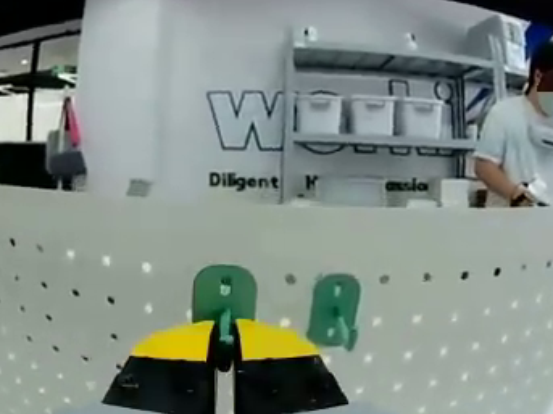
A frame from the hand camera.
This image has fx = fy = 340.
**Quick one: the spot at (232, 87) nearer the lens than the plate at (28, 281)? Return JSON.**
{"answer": false}

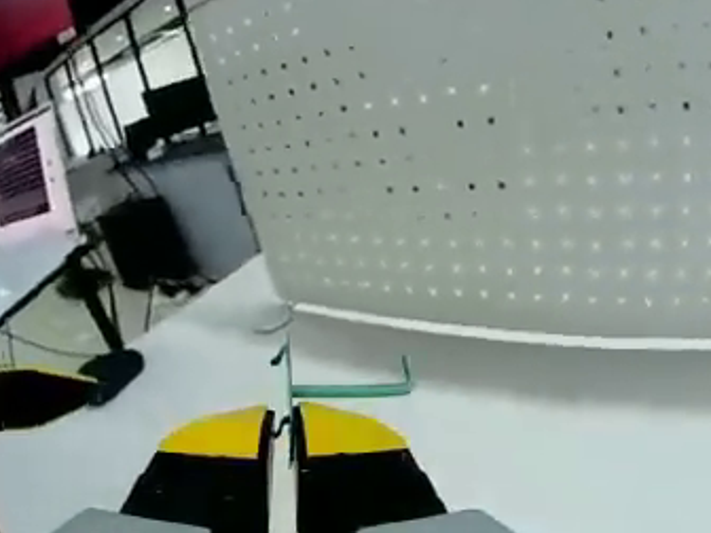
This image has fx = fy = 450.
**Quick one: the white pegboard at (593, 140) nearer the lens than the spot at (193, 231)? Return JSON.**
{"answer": true}

